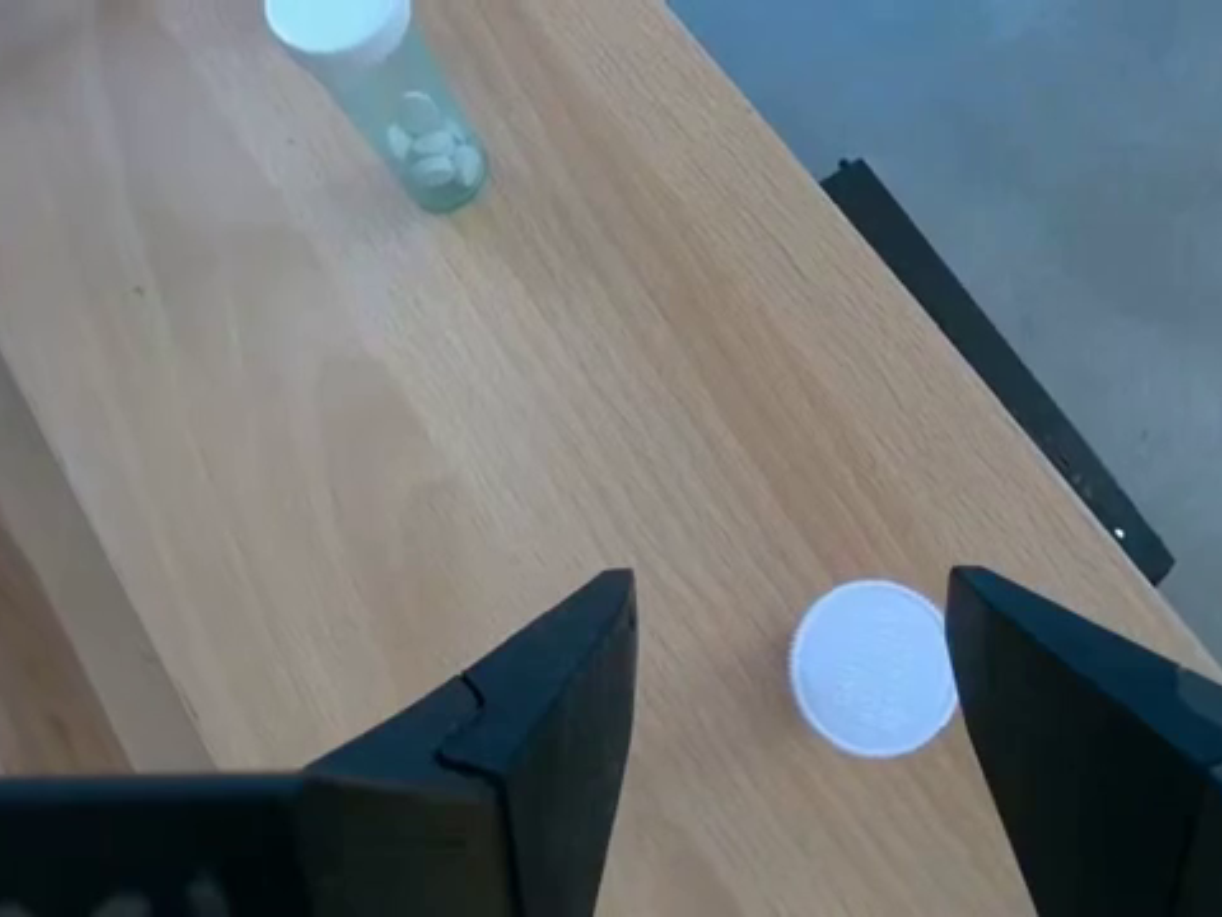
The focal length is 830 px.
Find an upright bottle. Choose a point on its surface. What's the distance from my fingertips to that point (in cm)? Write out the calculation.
Where the fingertips would meet: pixel (808, 600), depth ≈ 10.9 cm
Upright bottle: pixel (874, 671), depth ≈ 12.6 cm
Forward = object depth - fingertip depth = 12.6 - 10.9 = 1.7 cm
Right of the fingertips ≈ 1.2 cm
Down from the fingertips ≈ 1.4 cm
Total distance = sqrt(forward^2 + right^2 + down^2) = sqrt(1.7^2 + 1.2^2 + 1.4^2) = 2.5 cm
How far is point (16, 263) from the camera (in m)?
0.21
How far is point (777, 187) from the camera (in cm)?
21.6
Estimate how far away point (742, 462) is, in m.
0.20
